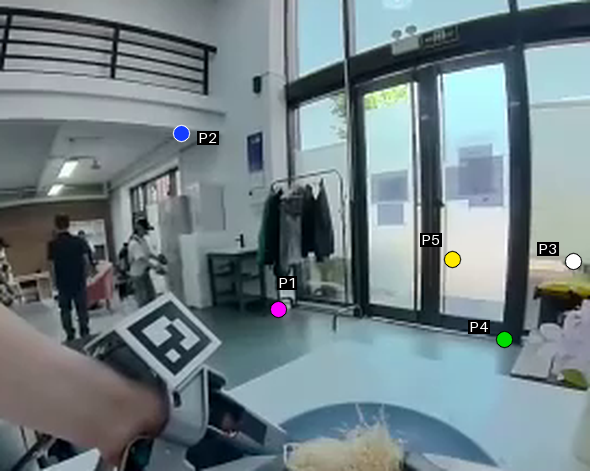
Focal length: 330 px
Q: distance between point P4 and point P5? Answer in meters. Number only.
0.83

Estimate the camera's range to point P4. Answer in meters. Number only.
2.24

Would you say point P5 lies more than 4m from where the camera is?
No

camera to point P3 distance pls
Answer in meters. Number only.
1.89

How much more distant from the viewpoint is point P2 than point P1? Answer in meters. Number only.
0.81

